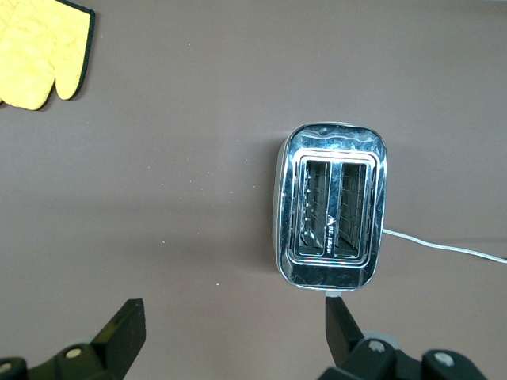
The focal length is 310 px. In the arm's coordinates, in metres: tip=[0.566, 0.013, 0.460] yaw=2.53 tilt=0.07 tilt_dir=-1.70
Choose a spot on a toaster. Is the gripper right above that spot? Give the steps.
Toaster: at (331, 212)
Spot straight below the gripper: (255, 207)
Error right in the image ≈ 0.115 m
Error up in the image ≈ 0.011 m
Image right, in the arm's axes = (cos(yaw), sin(yaw)) = (cos(2.53), sin(2.53)) = (-0.819, 0.574)
Image up, in the arm's axes = (-sin(yaw), cos(yaw)) = (-0.574, -0.819)
Move = error right × image right + error up × image up = 0.115 × (-0.819, 0.574) + 0.011 × (-0.574, -0.819) = (-0.100, 0.057) m
New position = tip + move = (0.566, 0.013) + (-0.100, 0.057) = (0.466, 0.070) m
Distance to move = √((-0.100)² + 0.057²) = 0.115 m
Lined up (within 0.02 m)? 0.115 ≥ 0.02, so no
